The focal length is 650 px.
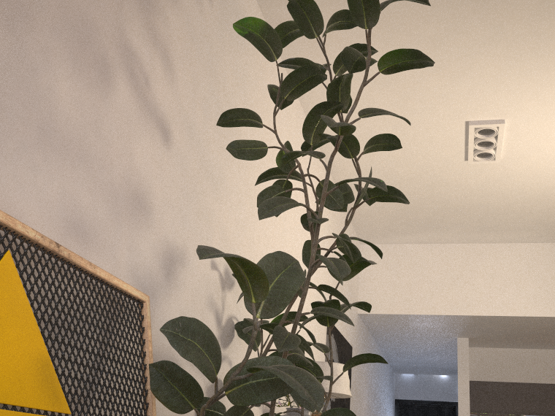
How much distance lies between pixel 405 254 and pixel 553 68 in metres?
3.56

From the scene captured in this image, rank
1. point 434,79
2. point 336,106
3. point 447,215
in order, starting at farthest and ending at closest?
1. point 447,215
2. point 434,79
3. point 336,106

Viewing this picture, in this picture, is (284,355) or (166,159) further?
(166,159)

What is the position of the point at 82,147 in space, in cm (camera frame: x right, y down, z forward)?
(-58, -18, 197)

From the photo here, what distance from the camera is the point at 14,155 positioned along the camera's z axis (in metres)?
1.67

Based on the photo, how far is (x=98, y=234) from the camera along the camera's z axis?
204 centimetres

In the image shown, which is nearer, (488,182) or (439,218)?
(488,182)

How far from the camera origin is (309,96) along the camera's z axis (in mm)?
4599

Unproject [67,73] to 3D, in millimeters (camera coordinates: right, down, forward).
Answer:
(-603, -387, 1907)

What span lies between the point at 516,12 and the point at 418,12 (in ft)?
1.77

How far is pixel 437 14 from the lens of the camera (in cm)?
367

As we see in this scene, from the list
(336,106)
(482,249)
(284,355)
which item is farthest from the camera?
(482,249)

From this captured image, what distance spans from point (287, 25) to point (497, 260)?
15.8 ft

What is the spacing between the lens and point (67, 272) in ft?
5.74

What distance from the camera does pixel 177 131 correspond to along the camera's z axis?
8.64 feet

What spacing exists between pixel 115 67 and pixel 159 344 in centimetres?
101

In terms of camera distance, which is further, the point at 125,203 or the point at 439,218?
the point at 439,218

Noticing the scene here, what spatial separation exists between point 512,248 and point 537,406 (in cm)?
218

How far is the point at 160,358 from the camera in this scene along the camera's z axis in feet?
7.96

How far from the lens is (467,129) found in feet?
15.8

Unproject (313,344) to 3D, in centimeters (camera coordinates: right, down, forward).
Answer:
(16, 59, 276)

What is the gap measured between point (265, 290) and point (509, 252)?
19.9 feet

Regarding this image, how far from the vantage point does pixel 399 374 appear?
1127cm
